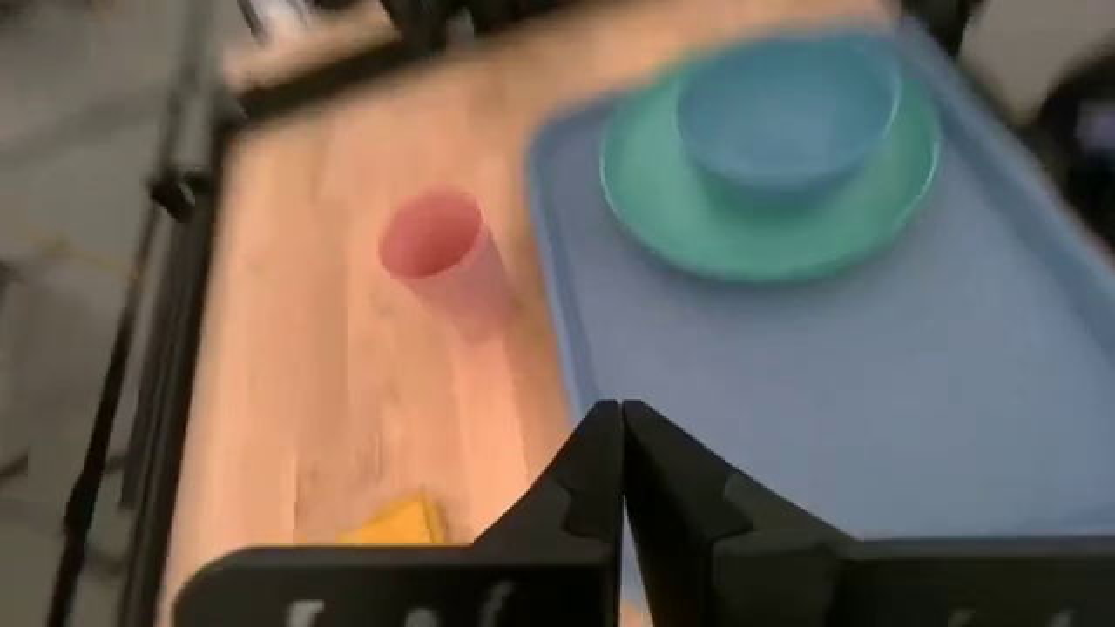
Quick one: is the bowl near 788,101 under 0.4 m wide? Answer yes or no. Yes.
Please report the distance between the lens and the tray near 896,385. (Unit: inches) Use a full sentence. Looking through the camera, the tray near 896,385 is about 14.8 in away.
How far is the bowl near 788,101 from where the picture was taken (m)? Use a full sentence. The bowl near 788,101 lies at roughly 0.457 m from the camera.
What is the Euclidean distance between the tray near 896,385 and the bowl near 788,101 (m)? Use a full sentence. The real-world distance between the tray near 896,385 and the bowl near 788,101 is approximately 0.240 m.
